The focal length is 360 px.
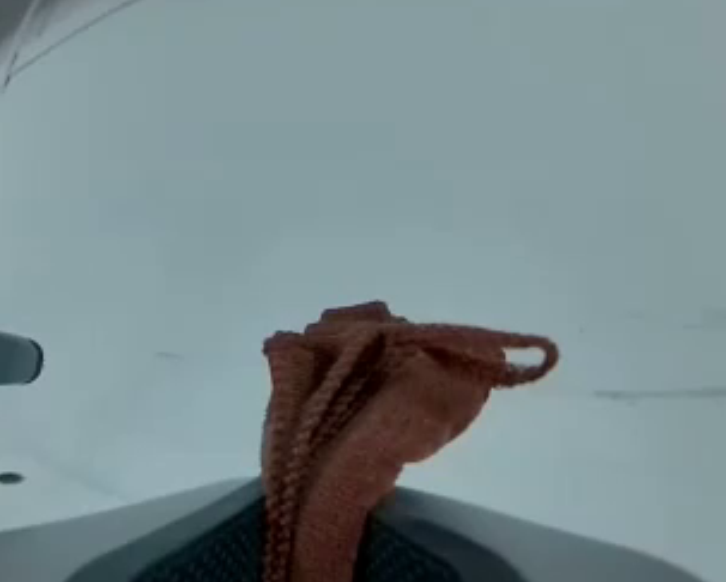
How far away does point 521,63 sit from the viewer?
587 millimetres

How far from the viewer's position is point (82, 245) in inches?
28.76

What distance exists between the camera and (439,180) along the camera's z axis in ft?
1.910

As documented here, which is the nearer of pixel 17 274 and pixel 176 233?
pixel 176 233

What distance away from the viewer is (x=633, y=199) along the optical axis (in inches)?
20.15

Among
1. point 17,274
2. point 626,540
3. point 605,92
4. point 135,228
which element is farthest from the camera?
point 17,274

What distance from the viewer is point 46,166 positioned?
32.60 inches

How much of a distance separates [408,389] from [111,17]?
1524 millimetres

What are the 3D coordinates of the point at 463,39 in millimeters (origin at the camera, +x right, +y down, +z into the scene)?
(202, -481, 619)

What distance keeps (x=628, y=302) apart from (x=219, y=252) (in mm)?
689

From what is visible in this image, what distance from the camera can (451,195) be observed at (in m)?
0.574

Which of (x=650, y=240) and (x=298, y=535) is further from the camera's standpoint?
(x=650, y=240)

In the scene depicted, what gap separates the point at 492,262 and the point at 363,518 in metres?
0.516

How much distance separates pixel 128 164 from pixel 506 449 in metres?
0.969

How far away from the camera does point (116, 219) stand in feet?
2.350

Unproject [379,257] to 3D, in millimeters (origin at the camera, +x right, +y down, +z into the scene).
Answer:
(27, -54, 579)

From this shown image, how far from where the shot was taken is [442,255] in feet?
1.838

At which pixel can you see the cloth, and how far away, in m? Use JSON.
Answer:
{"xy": [358, 396], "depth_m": 0.090}
